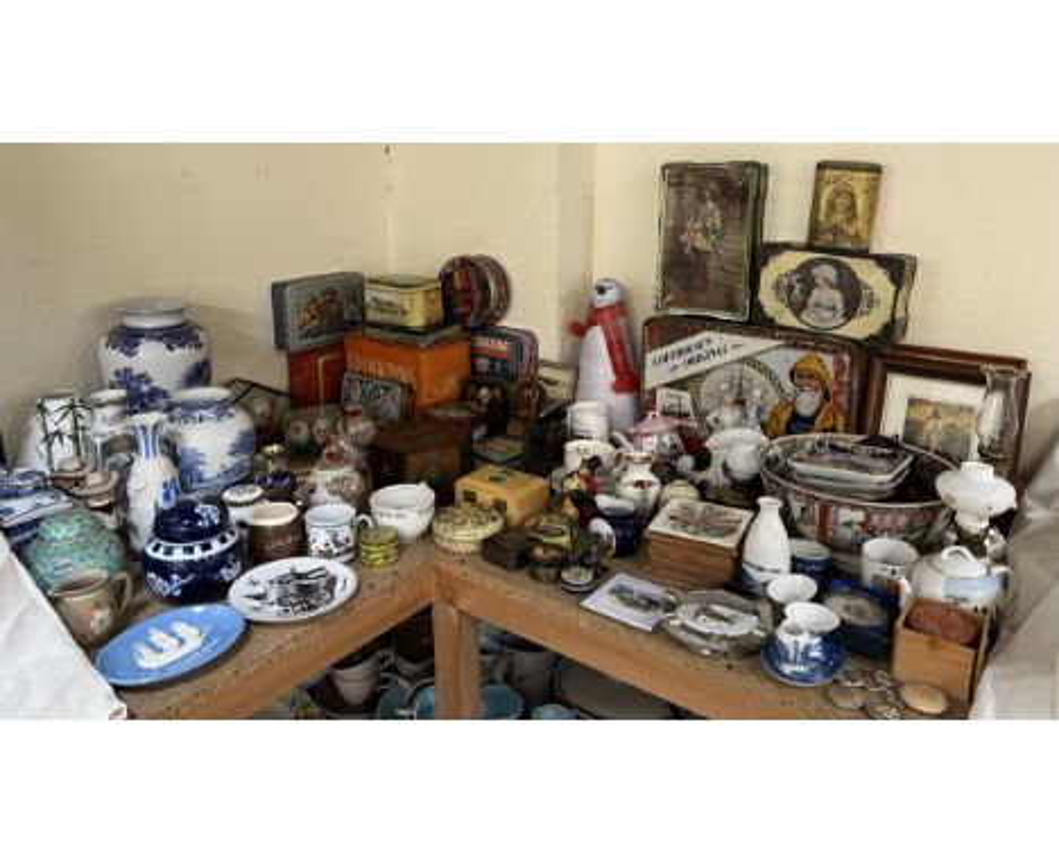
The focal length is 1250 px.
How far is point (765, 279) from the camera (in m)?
1.965
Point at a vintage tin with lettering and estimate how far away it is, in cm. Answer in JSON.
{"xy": [836, 293], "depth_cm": 190.3}
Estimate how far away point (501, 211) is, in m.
2.178
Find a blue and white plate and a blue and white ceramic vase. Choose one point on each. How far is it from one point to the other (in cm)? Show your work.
Blue and white plate: at (168, 646), depth: about 160.1 cm
Blue and white ceramic vase: at (148, 478), depth: about 173.6 cm
Offset across the image: about 21.9 cm
Depth offset = 173.6 - 160.1 = 13.5 cm
Straight-line distance = sqrt(offset across the image^2 + depth offset^2) = sqrt(21.9^2 + 13.5^2) = 25.7 cm
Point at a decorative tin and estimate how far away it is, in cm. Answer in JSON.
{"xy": [752, 374], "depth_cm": 201.2}
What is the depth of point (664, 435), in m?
1.987
